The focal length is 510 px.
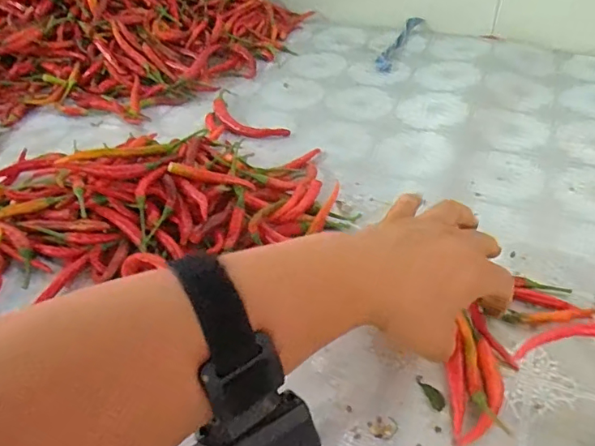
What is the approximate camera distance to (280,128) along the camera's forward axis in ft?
1.799

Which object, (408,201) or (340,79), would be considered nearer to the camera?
(408,201)

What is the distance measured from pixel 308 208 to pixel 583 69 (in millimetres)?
423

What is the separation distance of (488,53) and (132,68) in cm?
44.8

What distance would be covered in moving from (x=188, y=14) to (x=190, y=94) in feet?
0.523

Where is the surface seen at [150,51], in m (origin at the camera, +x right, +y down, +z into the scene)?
(-0.184, -0.214, 0.630)

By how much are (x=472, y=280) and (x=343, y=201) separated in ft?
0.580

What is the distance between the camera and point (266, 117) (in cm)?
56.2

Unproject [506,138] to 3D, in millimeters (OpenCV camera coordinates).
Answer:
(212, -86, 512)

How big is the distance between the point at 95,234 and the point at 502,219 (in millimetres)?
340

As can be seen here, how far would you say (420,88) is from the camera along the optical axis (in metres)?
0.589

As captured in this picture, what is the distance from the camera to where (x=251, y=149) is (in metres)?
0.513

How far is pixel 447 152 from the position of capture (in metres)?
0.496

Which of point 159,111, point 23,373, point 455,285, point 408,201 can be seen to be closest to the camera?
point 23,373

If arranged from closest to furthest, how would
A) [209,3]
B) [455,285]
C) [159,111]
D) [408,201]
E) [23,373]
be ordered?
[23,373] → [455,285] → [408,201] → [159,111] → [209,3]

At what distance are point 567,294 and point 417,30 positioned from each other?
470 millimetres

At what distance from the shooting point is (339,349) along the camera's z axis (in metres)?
0.337

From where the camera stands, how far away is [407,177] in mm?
473

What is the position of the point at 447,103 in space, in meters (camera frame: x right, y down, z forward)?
(0.166, -0.132, 0.557)

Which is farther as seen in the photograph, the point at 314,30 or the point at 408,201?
the point at 314,30

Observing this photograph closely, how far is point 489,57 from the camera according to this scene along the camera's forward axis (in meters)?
0.635

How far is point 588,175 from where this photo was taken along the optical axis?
0.466 metres

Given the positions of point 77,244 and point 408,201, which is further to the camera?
point 77,244
